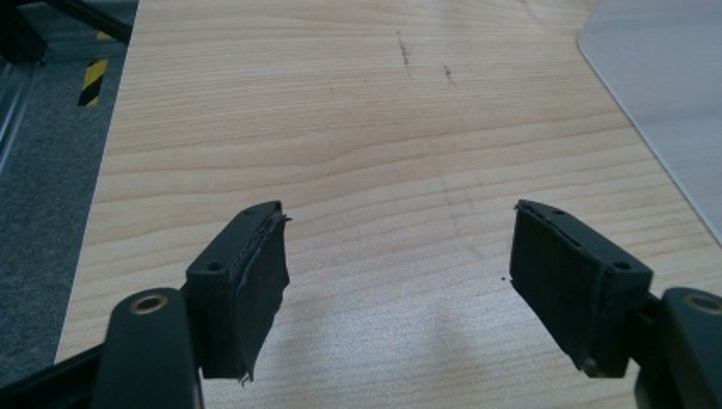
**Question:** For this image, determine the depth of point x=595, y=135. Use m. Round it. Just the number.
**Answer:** 0.18

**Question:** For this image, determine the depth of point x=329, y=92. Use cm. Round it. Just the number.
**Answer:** 19

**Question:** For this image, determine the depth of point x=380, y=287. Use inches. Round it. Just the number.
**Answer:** 6

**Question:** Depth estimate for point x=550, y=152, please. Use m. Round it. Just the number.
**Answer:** 0.18

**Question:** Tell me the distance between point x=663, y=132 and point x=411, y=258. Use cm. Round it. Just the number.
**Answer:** 14

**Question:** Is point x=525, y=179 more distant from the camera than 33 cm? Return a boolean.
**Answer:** false

